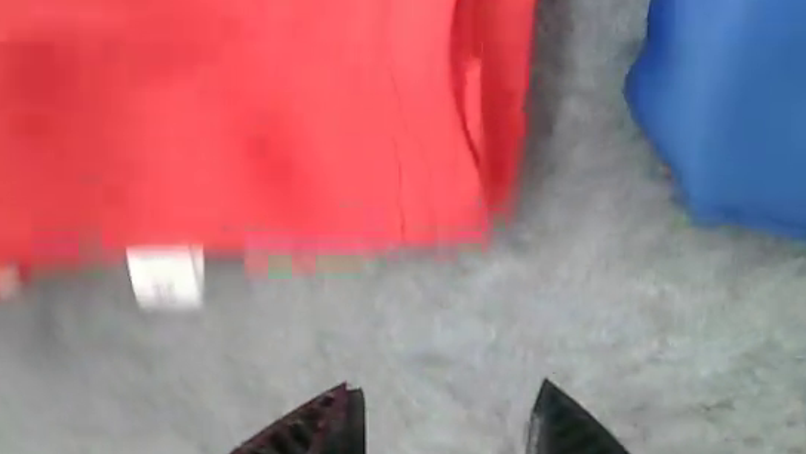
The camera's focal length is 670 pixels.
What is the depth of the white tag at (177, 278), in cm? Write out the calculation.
Physical span: about 1.8 cm
Edge pixels: (131, 278), (203, 278)
Span in pixels = 203 - 131 = 72 px
Distance = focal length * physical span / span in pixels = 670 * 1.8 / 72 = 16.8 cm
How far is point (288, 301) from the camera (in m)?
0.170
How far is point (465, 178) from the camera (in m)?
0.143
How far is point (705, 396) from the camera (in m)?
0.175
